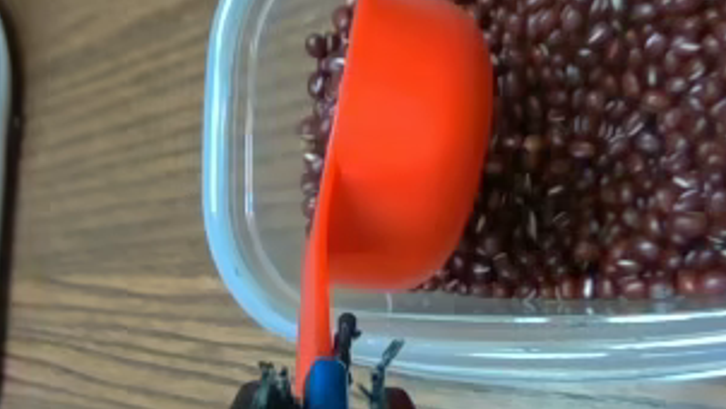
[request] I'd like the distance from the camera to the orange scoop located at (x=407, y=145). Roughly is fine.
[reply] The orange scoop located at (x=407, y=145) sits about 13 cm away.
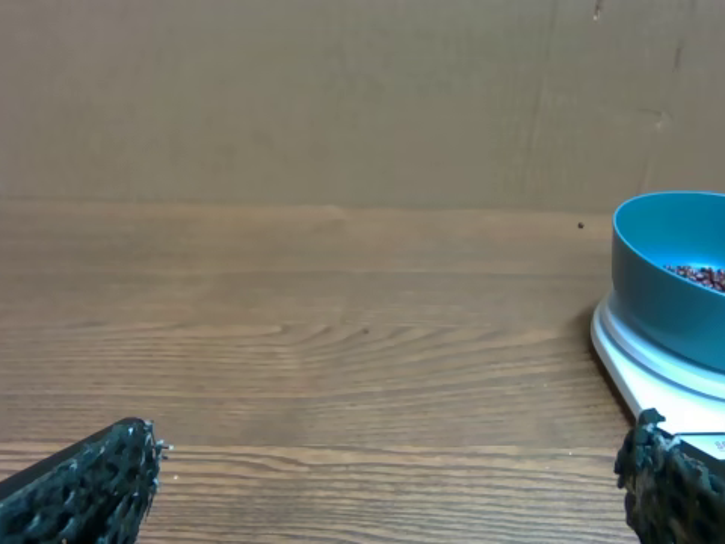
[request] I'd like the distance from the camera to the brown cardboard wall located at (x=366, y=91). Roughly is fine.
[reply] The brown cardboard wall located at (x=366, y=91) sits about 56 cm away.
